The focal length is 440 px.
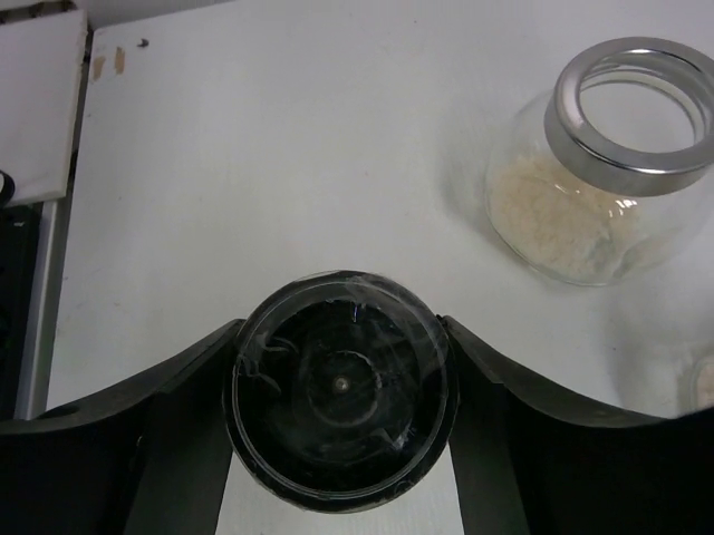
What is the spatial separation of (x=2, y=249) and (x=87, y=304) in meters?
0.071

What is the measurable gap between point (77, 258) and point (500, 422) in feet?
0.974

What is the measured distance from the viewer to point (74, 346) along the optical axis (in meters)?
0.264

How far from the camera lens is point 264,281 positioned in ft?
0.874

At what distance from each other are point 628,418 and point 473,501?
0.178ft

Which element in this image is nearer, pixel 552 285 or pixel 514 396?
pixel 514 396

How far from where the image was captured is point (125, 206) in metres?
0.298

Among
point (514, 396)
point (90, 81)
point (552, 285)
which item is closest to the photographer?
point (514, 396)

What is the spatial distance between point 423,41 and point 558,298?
214mm

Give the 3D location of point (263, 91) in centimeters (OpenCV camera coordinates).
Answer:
(-7.0, -13.2, 32.4)

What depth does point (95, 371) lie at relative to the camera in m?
0.256

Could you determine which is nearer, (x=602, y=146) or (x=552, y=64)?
(x=602, y=146)

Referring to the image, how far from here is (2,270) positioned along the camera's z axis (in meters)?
0.277

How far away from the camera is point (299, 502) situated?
0.104 metres

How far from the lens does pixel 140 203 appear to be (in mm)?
298

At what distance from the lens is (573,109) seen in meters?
0.176

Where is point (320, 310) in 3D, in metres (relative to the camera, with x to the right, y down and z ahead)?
(-0.010, 0.010, 0.116)

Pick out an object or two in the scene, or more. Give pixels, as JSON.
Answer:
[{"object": "clear round cap", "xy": [340, 383]}]
